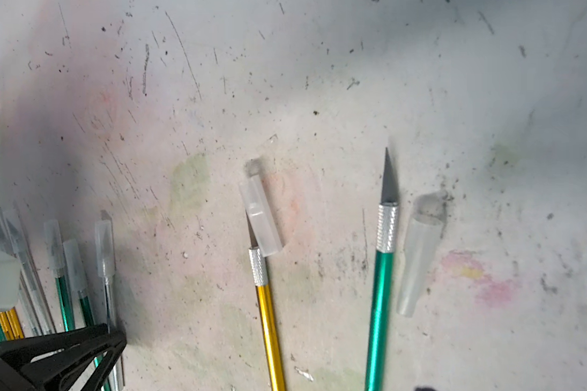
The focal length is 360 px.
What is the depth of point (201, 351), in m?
0.252
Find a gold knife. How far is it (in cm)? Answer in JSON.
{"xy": [270, 340], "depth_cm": 20.9}
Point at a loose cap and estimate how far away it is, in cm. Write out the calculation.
Pixel: (418, 257)
Edges: (400, 313), (435, 192)
Size in pixels = √((435 − 400)² + (313 − 192)²) = 126 px
Actual size ≈ 5.1 cm
Depth = focal length × actual size ÷ size in pixels = 360 × 5.1 ÷ 126 = 14.6 cm
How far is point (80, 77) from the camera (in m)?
0.265
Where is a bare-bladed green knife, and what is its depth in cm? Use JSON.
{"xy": [378, 313], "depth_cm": 17.0}
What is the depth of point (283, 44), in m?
0.175
